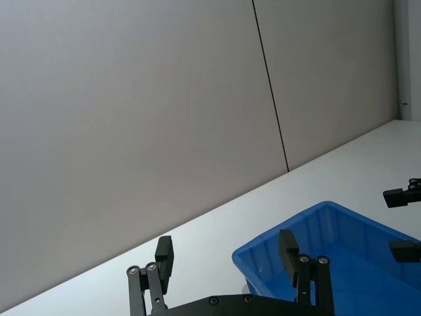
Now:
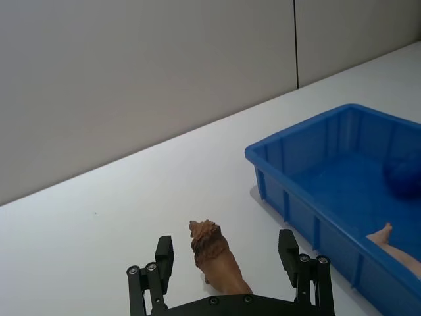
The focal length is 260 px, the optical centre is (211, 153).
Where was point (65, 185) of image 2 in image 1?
[72, 285]
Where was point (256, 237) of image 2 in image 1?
out of view
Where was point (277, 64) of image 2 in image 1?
[266, 152]
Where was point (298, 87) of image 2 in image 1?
[288, 170]
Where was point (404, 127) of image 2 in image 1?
[372, 227]
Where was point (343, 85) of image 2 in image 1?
[329, 167]
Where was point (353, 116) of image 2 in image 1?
[331, 212]
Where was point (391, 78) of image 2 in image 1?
[371, 159]
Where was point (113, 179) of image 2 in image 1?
[117, 277]
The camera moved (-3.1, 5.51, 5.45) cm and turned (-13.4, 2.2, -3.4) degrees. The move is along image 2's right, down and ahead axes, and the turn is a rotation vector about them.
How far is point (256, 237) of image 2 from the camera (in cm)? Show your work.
Same point in image 1: out of view, so can't triangulate
Depth by eye ≈ 27.9 cm
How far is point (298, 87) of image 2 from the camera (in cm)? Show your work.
Same point in image 1: (288, 170)
Lens distortion: small
Corrected for the turn = (288, 170) rotated by (13.4, -2.2, 3.4) degrees = (279, 113)
Shift in y = 113 - 87 = 26 px
Pixels from centre = 113 - 153 = -40 px
Depth = (focal length * move down - pixels from centre * move ahead) / shift = (260 * 5.51 - (-40) * 5.45) / 26 = (1432.6 - (-218)) / 26 = 1650.6 / 26 = 63.5 cm
